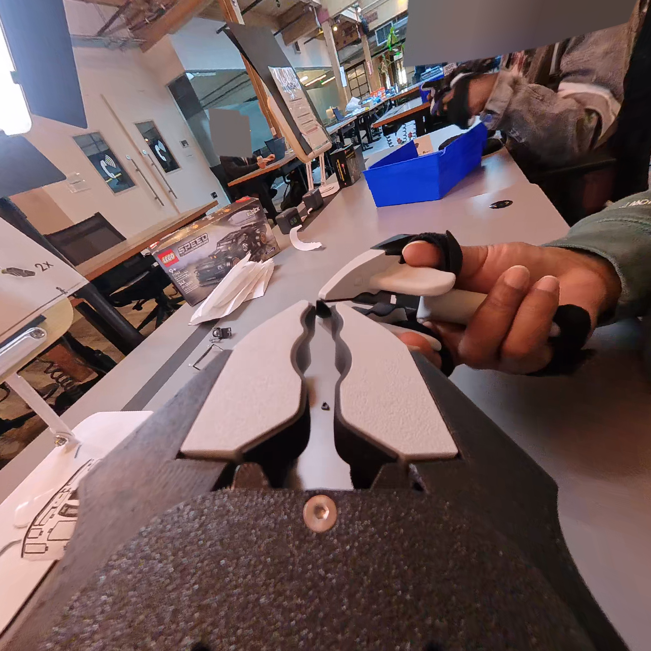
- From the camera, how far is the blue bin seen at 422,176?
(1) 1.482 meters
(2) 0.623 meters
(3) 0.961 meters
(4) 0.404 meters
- (2)
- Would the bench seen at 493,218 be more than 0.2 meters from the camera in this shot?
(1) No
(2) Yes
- (2)
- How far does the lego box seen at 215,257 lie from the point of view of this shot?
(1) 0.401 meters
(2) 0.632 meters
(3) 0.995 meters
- (2)
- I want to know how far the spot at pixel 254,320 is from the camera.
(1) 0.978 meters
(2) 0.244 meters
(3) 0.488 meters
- (3)
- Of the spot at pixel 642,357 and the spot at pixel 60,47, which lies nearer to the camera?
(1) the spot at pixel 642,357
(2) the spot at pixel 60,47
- (1)
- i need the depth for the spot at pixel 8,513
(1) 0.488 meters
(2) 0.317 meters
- (2)
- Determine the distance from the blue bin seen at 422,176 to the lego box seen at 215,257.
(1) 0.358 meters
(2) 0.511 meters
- (2)
